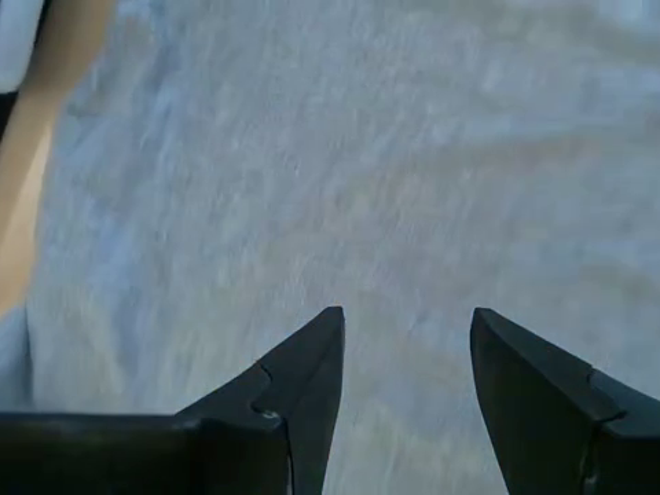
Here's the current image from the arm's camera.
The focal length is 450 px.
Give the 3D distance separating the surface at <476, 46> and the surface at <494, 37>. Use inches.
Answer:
0.3 in
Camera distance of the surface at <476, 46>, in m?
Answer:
0.175 m
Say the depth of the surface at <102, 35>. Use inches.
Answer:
9.8 in
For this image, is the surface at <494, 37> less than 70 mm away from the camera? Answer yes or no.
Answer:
No
